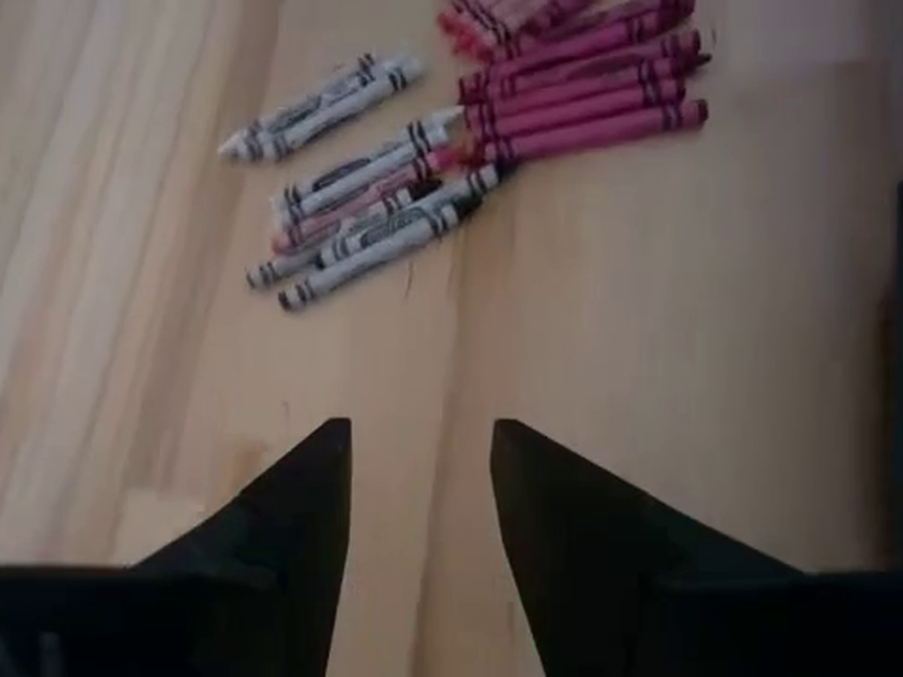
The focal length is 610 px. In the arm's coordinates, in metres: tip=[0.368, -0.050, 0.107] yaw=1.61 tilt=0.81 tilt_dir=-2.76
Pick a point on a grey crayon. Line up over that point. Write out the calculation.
Grey crayon: pixel (439, 222)
Going straight down, the gripper lands at: (509, 520)
Offset right in the image ≈ -0.016 m
Offset up in the image ≈ 0.113 m
Image right, in the arm's axes = (cos(yaw), sin(yaw)) = (cos(1.61), sin(1.61)) = (-0.039, 0.999)
Image up, in the arm's axes = (-sin(yaw), cos(yaw)) = (-0.999, -0.039)
Move = offset right × image right + offset up × image up = -0.016 × (-0.039, 0.999) + 0.113 × (-0.999, -0.039) = (-0.112, -0.020) m
Target = tip + move = (0.368, -0.050) + (-0.112, -0.020) = (0.256, -0.070) m
Distance to move = √((-0.112)² + (-0.020)²) = 0.114 m
Lined up already (within 0.02 m)? 0.114 ≥ 0.02, so no
